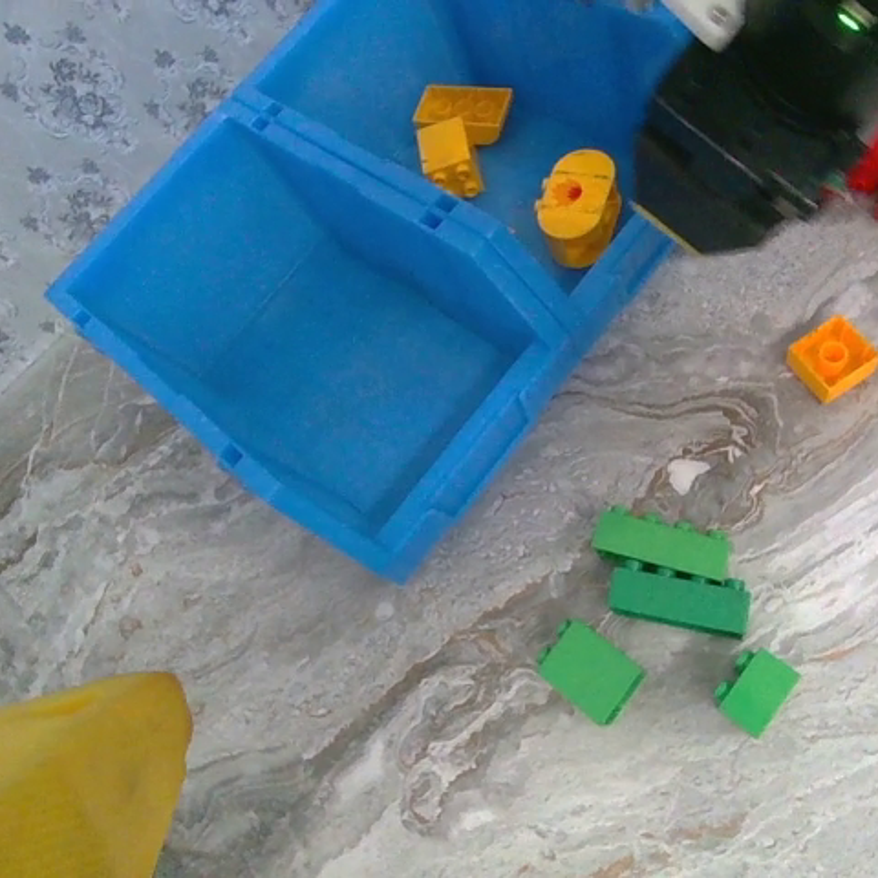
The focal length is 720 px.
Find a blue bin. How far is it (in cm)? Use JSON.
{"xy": [359, 333], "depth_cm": 46.2}
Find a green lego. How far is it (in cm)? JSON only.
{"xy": [586, 668], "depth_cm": 32.8}
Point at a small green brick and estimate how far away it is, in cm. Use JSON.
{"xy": [626, 538], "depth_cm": 34.5}
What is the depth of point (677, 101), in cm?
21.2
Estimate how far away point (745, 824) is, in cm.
31.8
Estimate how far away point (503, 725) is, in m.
0.359
